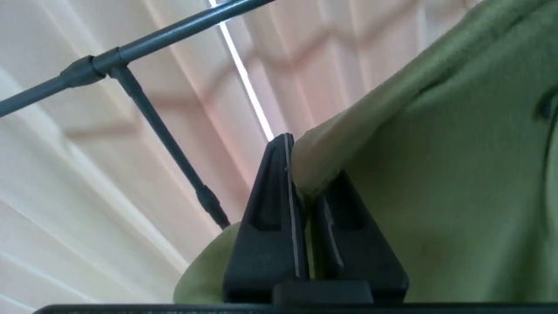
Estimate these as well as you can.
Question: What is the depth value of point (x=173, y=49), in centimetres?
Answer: 59.1 cm

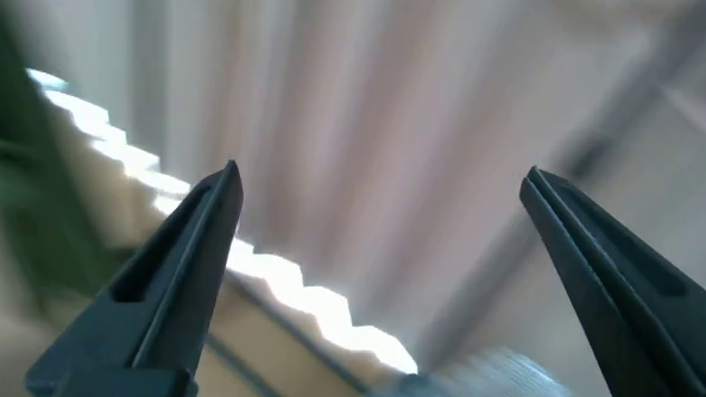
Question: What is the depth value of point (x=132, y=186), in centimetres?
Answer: 117.5 cm

